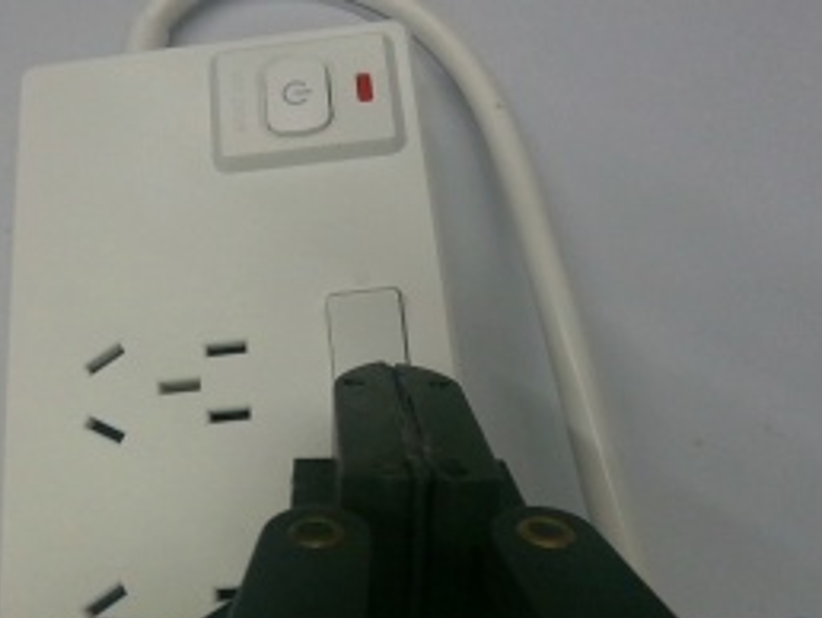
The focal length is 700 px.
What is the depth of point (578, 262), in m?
0.154
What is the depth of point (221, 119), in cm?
14.1
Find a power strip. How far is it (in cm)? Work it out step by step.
Position in the image: (224, 253)
Edges: (11, 373), (444, 318)
Size in pixels = sqrt((444 - 11)^2 + (373 - 318)^2) = 436 px
Physical size ≈ 8.3 cm
Distance = focal length * physical size / size in pixels = 700 * 8.3 / 436 = 13.3 cm
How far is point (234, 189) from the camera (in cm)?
13.8
